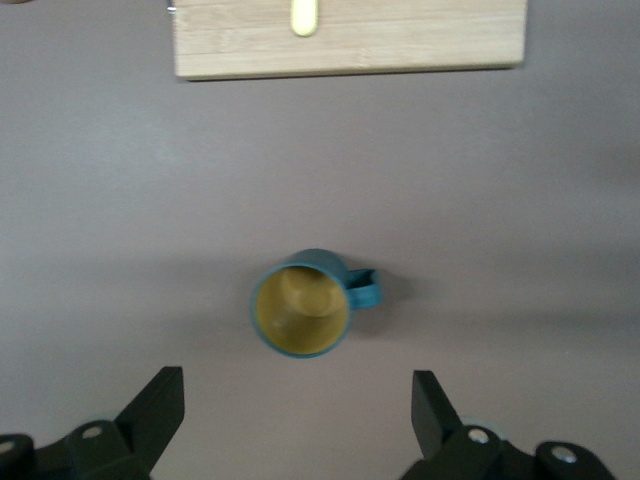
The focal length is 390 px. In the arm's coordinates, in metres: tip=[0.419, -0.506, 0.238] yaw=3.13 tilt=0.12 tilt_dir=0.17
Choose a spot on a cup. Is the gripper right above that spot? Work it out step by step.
Cup: pixel (305, 299)
Going straight down, the gripper lands at: (340, 277)
Error right in the picture ≈ -0.036 m
Error up in the picture ≈ -0.021 m
Picture right, in the arm's axes = (cos(yaw), sin(yaw)) = (cos(3.13), sin(3.13)) = (-1.000, 0.012)
Picture up, in the arm's axes = (-sin(yaw), cos(yaw)) = (-0.012, -1.000)
Move = error right × picture right + error up × picture up = -0.036 × (-1.000, 0.012) + (-0.021) × (-0.012, -1.000) = (0.036, 0.021) m
Goal = tip + move = (0.419, -0.506) + (0.036, 0.021) = (0.455, -0.485) m
Length of the move = √(0.036² + 0.021²) = 0.042 m
Lined up (within 0.02 m)? 0.042 ≥ 0.02, so no
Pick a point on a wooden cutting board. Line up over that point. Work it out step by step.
Wooden cutting board: pixel (225, 39)
Going straight down, the gripper lands at: (340, 277)
Error right in the picture ≈ -0.106 m
Error up in the picture ≈ 0.239 m
Picture right, in the arm's axes = (cos(yaw), sin(yaw)) = (cos(3.13), sin(3.13)) = (-1.000, 0.012)
Picture up, in the arm's axes = (-sin(yaw), cos(yaw)) = (-0.012, -1.000)
Move = error right × picture right + error up × picture up = -0.106 × (-1.000, 0.012) + 0.239 × (-0.012, -1.000) = (0.103, -0.240) m
Goal = tip + move = (0.419, -0.506) + (0.103, -0.240) = (0.522, -0.746) m
Length of the move = √(0.103² + (-0.240)²) = 0.261 m
Lined up to begin with (within 0.02 m)? 0.261 ≥ 0.02, so no
